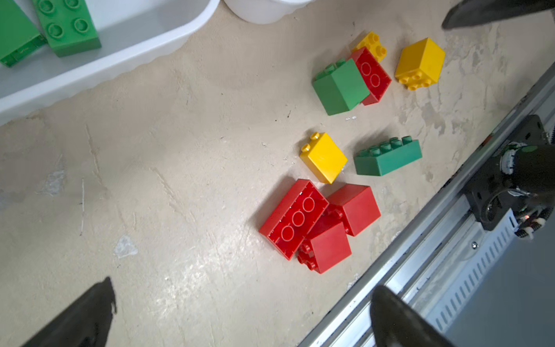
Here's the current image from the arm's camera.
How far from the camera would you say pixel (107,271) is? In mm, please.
196 millimetres, roughly.
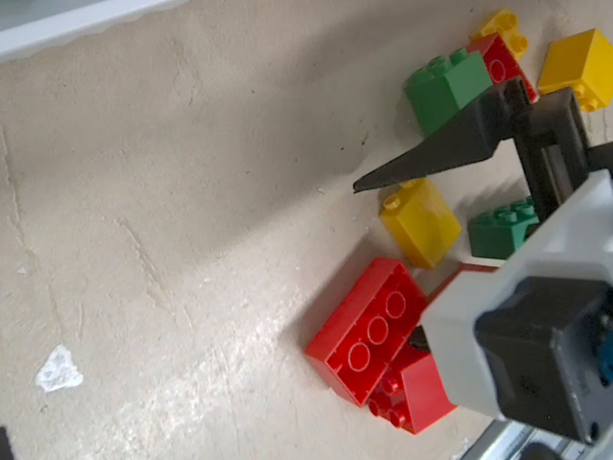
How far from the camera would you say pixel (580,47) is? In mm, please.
352 millimetres, roughly.
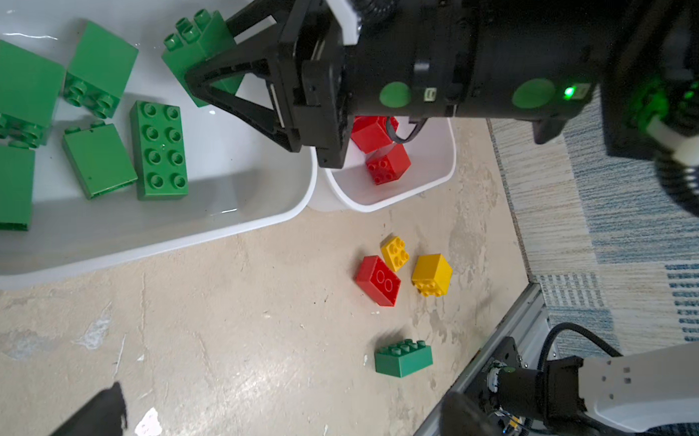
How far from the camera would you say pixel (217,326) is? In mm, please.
253 millimetres, roughly.
